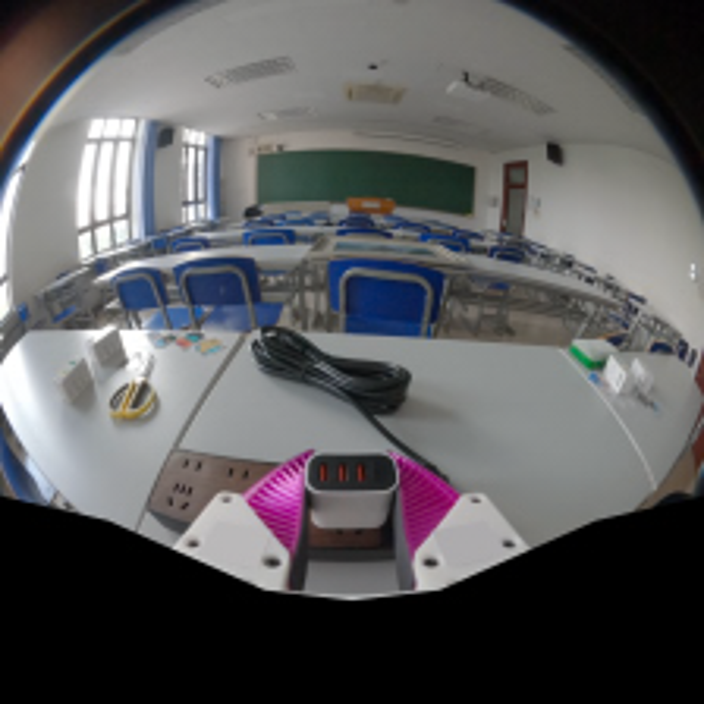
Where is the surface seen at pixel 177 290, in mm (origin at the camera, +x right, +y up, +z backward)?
(-805, 278, -1059)

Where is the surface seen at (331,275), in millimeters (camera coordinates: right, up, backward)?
(-71, 257, -906)

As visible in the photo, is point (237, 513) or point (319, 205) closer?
point (237, 513)

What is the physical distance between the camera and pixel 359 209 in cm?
496.1

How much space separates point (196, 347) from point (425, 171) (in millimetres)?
7028

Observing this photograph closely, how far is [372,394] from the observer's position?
0.284 m

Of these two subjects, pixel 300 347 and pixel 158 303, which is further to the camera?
pixel 158 303

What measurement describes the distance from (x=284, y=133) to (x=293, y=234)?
5.609m

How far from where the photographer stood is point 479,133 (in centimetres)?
399.0

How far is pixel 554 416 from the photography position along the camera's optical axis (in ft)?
0.944

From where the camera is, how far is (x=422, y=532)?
3.07 inches

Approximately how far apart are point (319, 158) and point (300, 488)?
699.3 centimetres

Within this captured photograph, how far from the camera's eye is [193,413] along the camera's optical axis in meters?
0.280

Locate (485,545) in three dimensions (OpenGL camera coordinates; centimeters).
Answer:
(4.3, -6.2, -6.3)

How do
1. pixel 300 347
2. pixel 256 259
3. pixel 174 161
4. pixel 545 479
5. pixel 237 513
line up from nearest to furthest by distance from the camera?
1. pixel 237 513
2. pixel 545 479
3. pixel 300 347
4. pixel 256 259
5. pixel 174 161

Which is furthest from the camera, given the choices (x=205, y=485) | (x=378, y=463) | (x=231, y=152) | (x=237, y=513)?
(x=231, y=152)

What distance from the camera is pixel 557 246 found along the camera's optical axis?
146.81 inches

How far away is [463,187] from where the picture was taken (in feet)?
18.574

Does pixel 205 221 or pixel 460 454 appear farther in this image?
pixel 205 221

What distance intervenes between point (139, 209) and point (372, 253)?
457.3 cm

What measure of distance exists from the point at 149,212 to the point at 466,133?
6582 mm

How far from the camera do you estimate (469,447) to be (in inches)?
10.05

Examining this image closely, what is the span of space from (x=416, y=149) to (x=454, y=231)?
4455 millimetres
